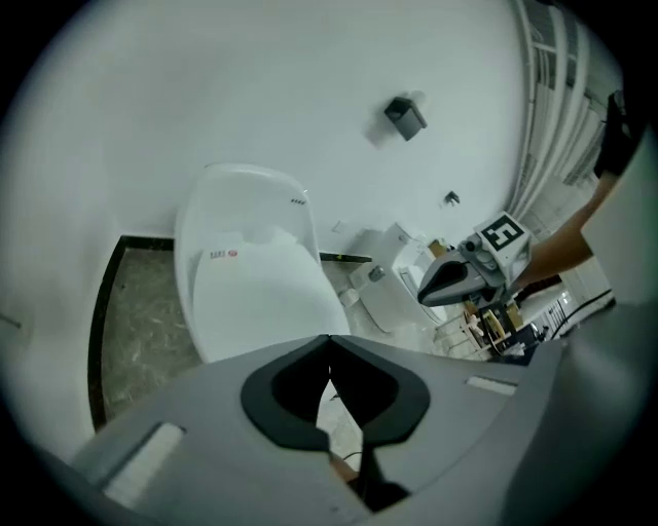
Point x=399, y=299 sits 37.9 in from the camera.
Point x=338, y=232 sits 43.3 in from the camera.
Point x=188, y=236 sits 10.8 in from the camera.
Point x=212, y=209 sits 12.1 in from the camera.
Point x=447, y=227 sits 72.1 in from the camera.
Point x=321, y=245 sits 44.7 in from the camera.
